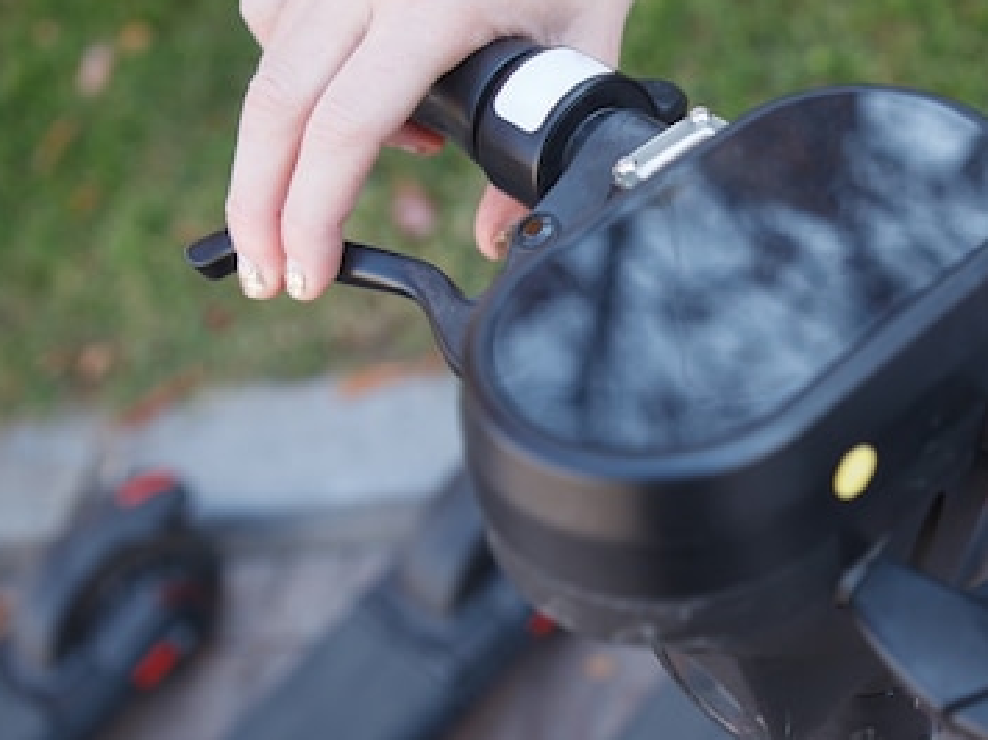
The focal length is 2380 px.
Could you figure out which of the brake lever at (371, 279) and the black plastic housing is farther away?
brake lever
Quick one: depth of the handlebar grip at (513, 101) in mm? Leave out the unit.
693
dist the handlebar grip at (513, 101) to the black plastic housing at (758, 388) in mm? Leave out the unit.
174
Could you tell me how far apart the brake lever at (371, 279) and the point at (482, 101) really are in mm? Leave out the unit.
65
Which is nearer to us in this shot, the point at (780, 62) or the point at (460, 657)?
point at (460, 657)
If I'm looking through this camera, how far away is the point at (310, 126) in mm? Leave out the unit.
682
